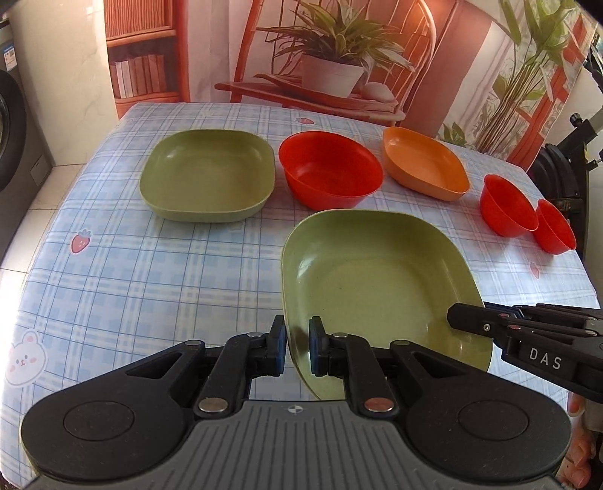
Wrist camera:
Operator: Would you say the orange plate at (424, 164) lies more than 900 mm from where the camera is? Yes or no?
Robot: no
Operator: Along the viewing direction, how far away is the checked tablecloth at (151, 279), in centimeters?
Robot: 23.2 cm
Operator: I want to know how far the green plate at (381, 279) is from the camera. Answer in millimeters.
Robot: 187 mm
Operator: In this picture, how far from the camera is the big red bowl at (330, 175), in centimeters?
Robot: 34.1 cm
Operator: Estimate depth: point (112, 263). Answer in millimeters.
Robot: 232 mm
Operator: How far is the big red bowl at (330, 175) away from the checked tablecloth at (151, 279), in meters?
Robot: 0.238 m
